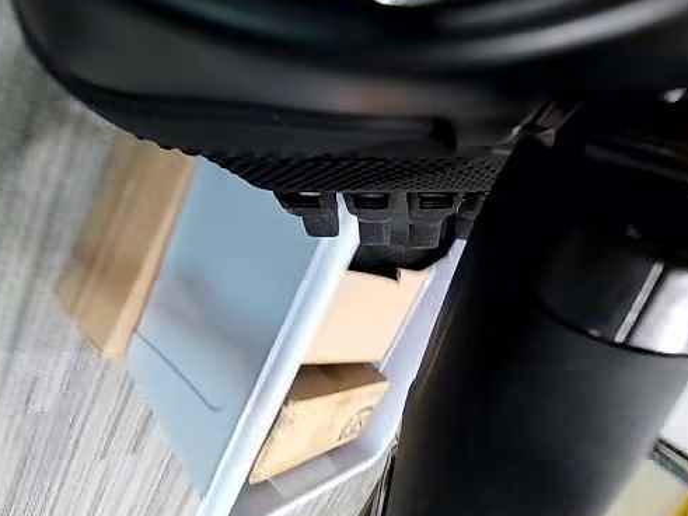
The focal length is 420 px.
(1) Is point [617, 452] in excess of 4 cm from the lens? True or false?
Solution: True
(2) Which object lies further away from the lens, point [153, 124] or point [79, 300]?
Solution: Point [79, 300] sits farther back.
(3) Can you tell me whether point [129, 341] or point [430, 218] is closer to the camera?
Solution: point [430, 218]
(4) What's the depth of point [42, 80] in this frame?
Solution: Roughly 63 cm.
